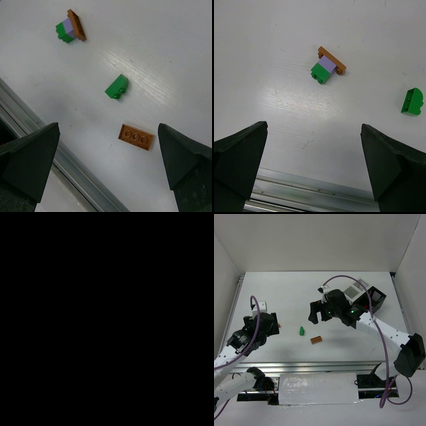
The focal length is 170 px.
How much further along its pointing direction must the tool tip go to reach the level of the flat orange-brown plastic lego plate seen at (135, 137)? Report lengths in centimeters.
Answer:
approximately 8.7 cm
